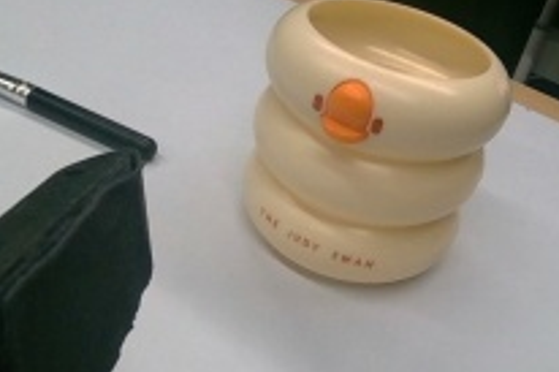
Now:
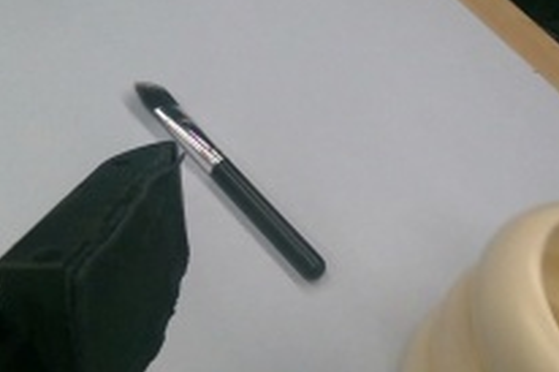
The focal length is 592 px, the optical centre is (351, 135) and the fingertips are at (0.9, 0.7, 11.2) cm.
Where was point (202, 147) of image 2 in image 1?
[9, 84]
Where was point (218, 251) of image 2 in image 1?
[46, 154]
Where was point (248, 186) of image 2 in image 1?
[68, 104]
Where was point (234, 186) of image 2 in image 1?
[54, 106]
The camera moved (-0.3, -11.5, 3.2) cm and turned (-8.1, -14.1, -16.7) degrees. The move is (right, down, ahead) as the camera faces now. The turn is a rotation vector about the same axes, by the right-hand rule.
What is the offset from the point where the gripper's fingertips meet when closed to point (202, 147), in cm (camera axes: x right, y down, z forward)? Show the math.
Match in image 1: (9, 84)
Lens distortion: small
With the camera's turn undone = (9, 84) rotated by (8.1, 14.1, 16.7) degrees = (211, -62)
Parallax in y = -62 − 147 = -209 px
Pixels from centre = -62 − 135 = -197 px
Depth = (focal length × move down − pixels from centre × move ahead) ÷ parallax = (592 × (-11.5) − (-197) × 3.2) ÷ (-209) = (-6808 − (-630.4)) ÷ (-209) = -6177.6 ÷ (-209) = 29.6 cm
Right of the camera = (x − centre x) × depth ÷ focal length = (202 − 351) × 29.6 ÷ 592 = -7.5 cm
Down from the camera = (y − centre y) × depth ÷ focal length = (147 − 135) × 29.6 ÷ 592 = 0.6 cm
From the fingertips = (right, down, depth) − fingertips = (-7.5, 0.6, 29.6) − (0.9, 0.7, 11.2) = (-8.4, -0.1, 18.4) cm
Would the fingertips close on that exact spot? no
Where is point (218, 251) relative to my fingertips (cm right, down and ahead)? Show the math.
Match in image 1: (46, 154)
Lens distortion: small
With the camera's turn undone = (46, 154) rotated by (8.1, 14.1, 16.7) degrees = (226, 11)
Parallax in y = 11 − 251 = -240 px
Pixels from centre = 11 − 135 = -124 px
Depth = (focal length × move down − pixels from centre × move ahead) ÷ parallax = (592 × (-11.5) − (-124) × 3.2) ÷ (-240) = (-6808 − (-396.8)) ÷ (-240) = -6411.2 ÷ (-240) = 26.7 cm
Right of the camera = (x − centre x) × depth ÷ focal length = (218 − 351) × 26.7 ÷ 592 = -6.0 cm
Down from the camera = (y − centre y) × depth ÷ focal length = (251 − 135) × 26.7 ÷ 592 = 5.2 cm
From the fingertips = (right, down, depth) − fingertips = (-6.0, 5.2, 26.7) − (0.9, 0.7, 11.2) = (-6.9, 4.5, 15.5) cm
Would the fingertips close on that exact spot? no
